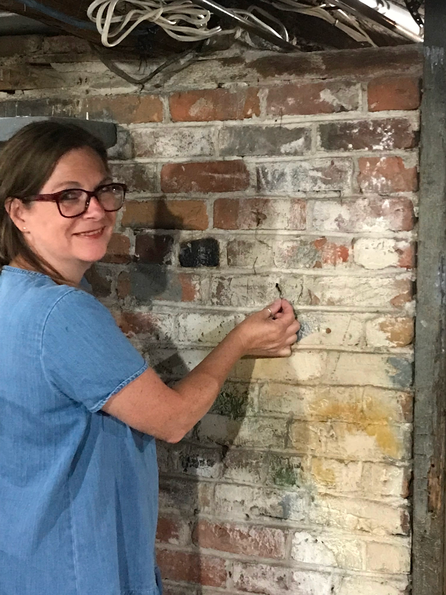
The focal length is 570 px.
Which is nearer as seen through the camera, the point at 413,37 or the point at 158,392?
the point at 158,392

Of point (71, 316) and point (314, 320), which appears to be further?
point (314, 320)

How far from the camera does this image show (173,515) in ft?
4.62

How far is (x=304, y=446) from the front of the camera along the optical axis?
1284 mm

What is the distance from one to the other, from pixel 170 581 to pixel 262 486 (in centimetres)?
36

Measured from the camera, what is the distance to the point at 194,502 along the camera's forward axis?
1.39m

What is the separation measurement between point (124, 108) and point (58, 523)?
2.94ft

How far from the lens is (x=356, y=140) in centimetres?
117

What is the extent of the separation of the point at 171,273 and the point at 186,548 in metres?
0.67

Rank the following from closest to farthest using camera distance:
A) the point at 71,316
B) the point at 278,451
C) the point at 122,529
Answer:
the point at 71,316 → the point at 122,529 → the point at 278,451

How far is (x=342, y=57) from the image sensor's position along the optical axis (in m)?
1.18

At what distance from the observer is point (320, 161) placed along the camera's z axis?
120cm

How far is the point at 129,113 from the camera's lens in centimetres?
133

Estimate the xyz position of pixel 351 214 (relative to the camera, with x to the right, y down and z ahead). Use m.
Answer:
(0.27, -0.17, 1.19)

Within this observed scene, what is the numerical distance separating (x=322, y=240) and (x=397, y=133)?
0.85 feet

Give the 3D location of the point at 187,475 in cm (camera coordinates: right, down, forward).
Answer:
(-9, 43, 139)

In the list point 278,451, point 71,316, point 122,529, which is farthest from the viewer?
point 278,451

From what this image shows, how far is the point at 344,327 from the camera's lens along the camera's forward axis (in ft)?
4.01

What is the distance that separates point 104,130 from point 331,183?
1.71 feet

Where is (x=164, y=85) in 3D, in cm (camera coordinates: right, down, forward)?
(-13, -48, 130)

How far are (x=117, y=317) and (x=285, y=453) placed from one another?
51cm

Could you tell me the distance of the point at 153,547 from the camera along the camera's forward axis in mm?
1146

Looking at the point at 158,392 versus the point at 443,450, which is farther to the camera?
the point at 443,450
